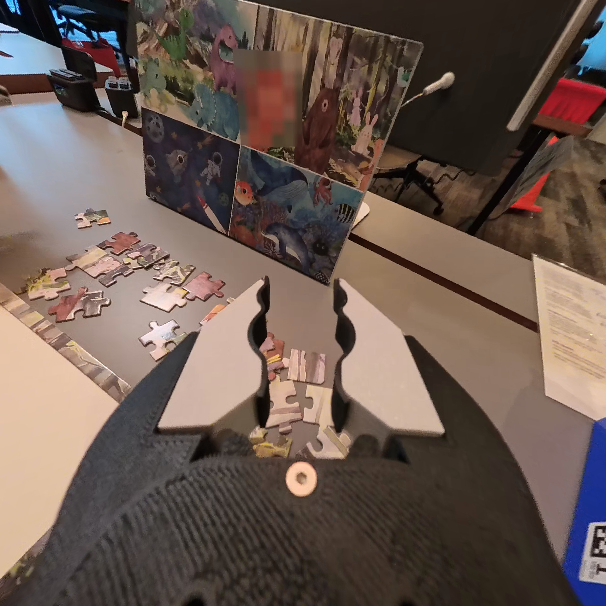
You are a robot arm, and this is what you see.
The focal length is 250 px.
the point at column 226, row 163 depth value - 301 mm
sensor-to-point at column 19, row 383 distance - 192 mm
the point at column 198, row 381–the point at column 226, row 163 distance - 301 mm
